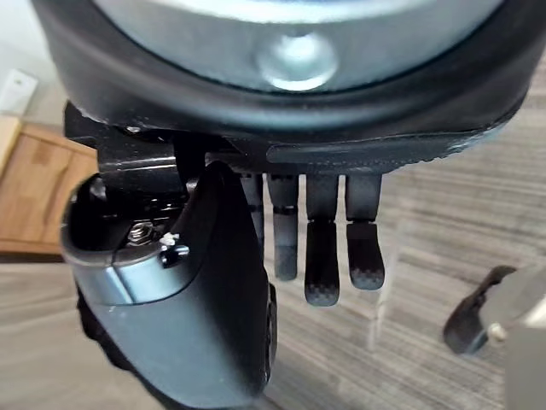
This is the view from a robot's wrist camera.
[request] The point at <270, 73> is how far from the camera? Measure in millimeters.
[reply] 45 millimeters
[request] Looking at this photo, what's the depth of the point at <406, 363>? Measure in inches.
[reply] 22.1 inches
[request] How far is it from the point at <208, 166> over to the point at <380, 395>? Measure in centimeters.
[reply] 71.2 centimeters
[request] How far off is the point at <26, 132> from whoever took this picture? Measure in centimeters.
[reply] 93.3 centimeters
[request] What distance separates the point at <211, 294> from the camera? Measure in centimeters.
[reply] 5.8 centimeters
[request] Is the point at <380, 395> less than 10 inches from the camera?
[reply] nope
